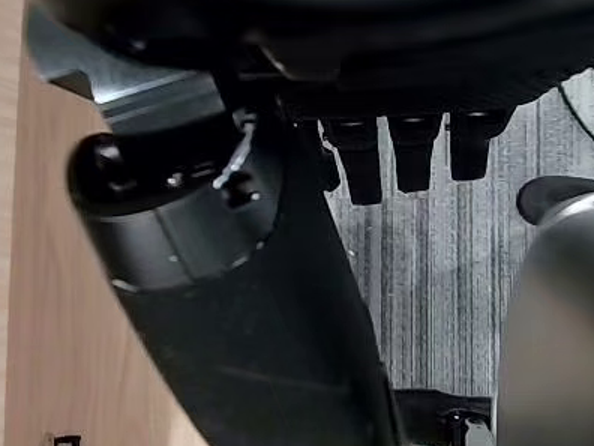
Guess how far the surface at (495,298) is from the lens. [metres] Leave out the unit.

0.54

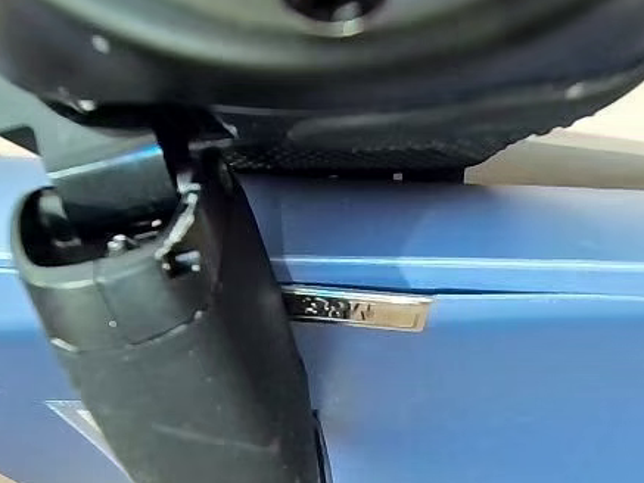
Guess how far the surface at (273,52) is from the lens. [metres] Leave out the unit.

0.05

